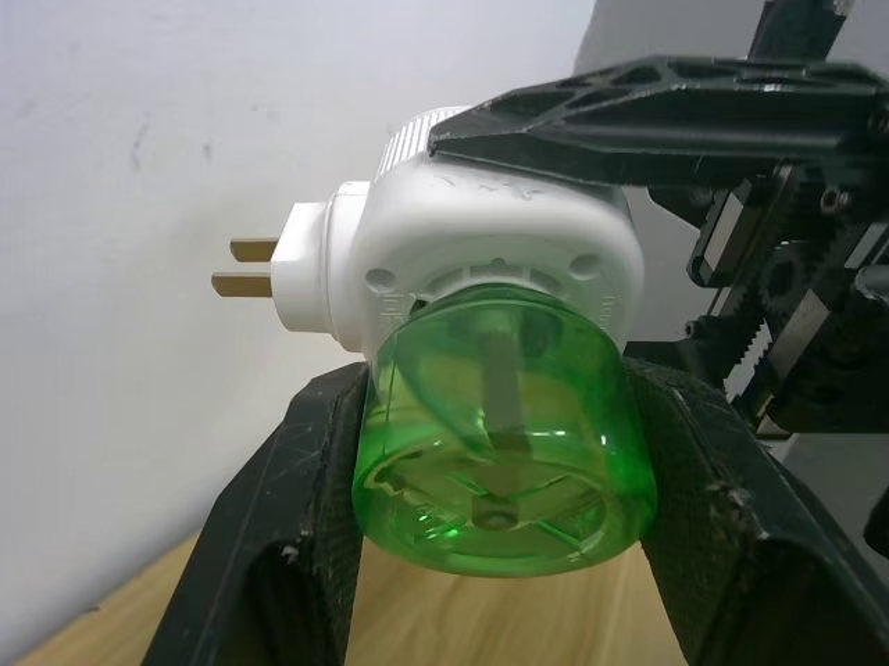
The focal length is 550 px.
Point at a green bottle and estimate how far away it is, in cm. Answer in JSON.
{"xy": [504, 465], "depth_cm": 7.0}
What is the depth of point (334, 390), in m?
0.080
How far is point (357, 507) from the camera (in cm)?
7.5
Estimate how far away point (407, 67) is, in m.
0.326
